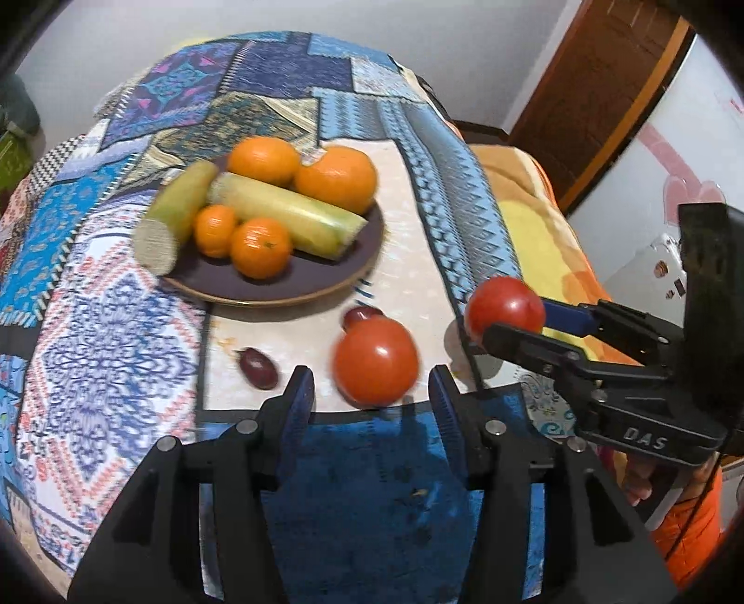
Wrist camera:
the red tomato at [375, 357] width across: 44 mm
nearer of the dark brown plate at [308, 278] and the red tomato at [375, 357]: the red tomato
